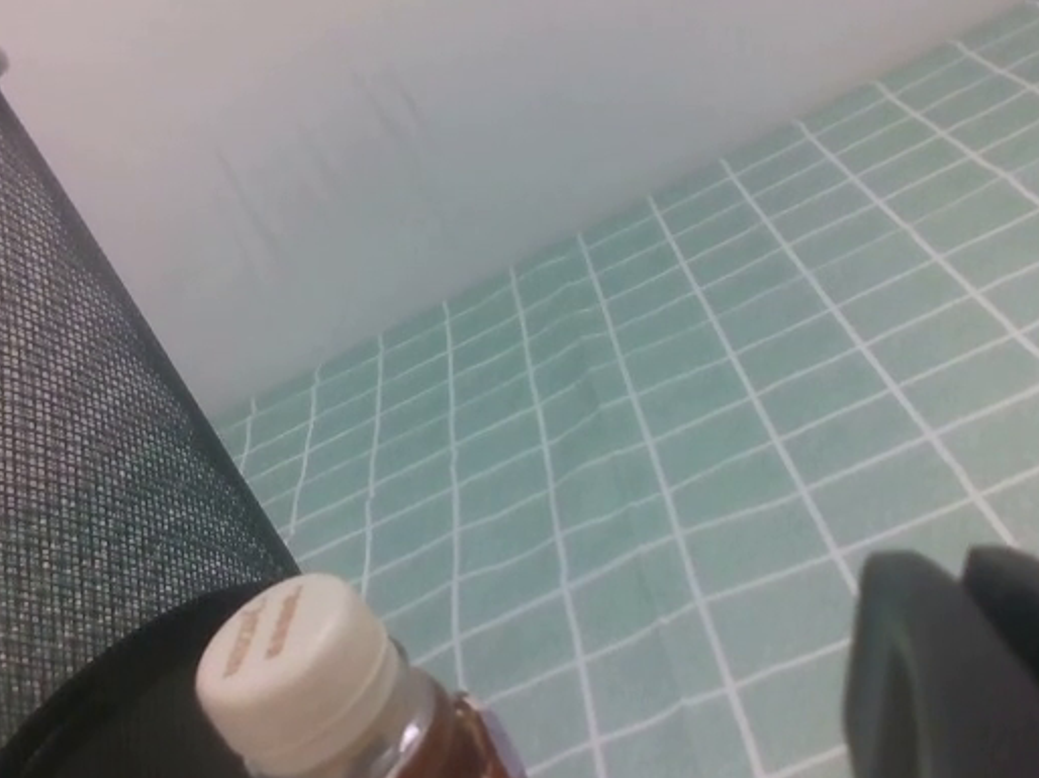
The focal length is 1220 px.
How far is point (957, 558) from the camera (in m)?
0.40
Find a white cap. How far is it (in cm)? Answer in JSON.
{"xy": [296, 677], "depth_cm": 20.2}
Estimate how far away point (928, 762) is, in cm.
8.1
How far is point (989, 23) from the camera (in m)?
0.71
